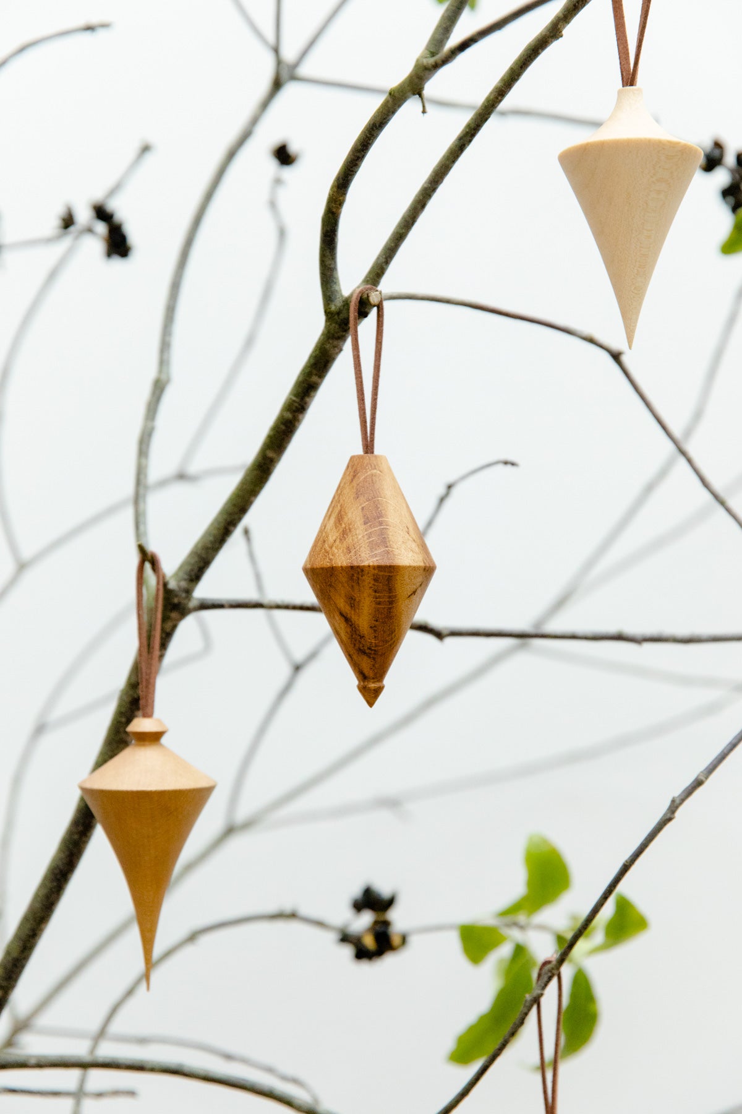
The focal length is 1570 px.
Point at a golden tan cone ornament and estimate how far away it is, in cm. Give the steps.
Location: (146, 786)
Opposite edges: (146, 977), (153, 552)
Apparent size = √((153 − 146)² + (977 − 552)²) = 425 px
Physical size ≈ 14.2 cm
Depth = focal length × physical size ÷ apparent size = 1570 × 14.2 ÷ 425 = 52.5 cm
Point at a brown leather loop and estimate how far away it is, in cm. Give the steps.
Location: (358, 371)
Opposite edges: (367, 286), (367, 451)
Apparent size = 451 − 286 = 165 px
Physical size ≈ 5.5 cm
Depth = focal length × physical size ÷ apparent size = 1570 × 5.5 ÷ 165 = 52.3 cm
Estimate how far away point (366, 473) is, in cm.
51.5
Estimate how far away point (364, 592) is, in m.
0.501
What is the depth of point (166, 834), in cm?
52.7
